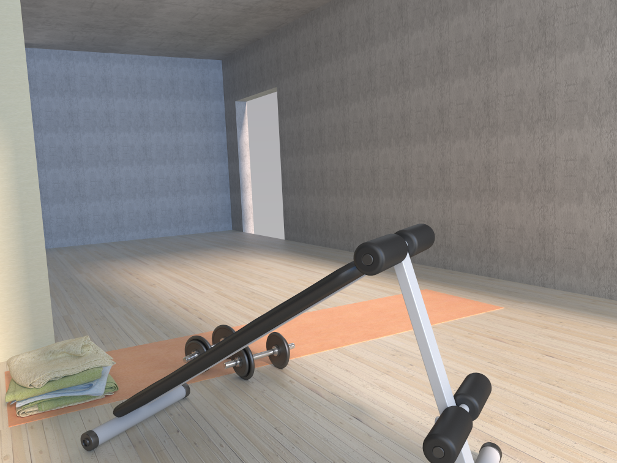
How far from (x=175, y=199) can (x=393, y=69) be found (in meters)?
4.60

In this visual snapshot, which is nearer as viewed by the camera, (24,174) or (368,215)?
(24,174)

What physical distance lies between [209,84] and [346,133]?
366cm

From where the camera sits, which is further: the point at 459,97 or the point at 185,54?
the point at 185,54

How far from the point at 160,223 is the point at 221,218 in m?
1.02

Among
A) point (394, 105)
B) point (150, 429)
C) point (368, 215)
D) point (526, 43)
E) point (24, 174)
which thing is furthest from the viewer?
point (368, 215)

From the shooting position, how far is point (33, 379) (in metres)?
2.15

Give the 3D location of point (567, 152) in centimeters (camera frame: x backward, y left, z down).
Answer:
(-371, -177, -54)

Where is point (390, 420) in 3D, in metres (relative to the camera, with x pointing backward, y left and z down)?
(-1.99, -0.30, 0.69)

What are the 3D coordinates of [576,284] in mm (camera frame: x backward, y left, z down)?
(-3740, -1848, 365)

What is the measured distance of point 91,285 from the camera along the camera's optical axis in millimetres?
4825

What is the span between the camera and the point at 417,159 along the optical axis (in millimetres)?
5014

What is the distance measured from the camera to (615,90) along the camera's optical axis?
339cm

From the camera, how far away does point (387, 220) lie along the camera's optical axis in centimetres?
548

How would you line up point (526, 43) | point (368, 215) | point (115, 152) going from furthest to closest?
point (115, 152) > point (368, 215) > point (526, 43)

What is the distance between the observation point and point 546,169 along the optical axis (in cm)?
386

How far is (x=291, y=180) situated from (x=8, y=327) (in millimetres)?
4655

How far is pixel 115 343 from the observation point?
10.1 ft

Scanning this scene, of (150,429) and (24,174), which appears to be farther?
(24,174)

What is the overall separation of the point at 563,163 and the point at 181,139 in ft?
20.3

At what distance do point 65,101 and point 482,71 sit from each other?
5.93 m

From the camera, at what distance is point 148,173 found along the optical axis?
833 centimetres

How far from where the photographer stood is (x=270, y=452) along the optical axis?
1.80 metres
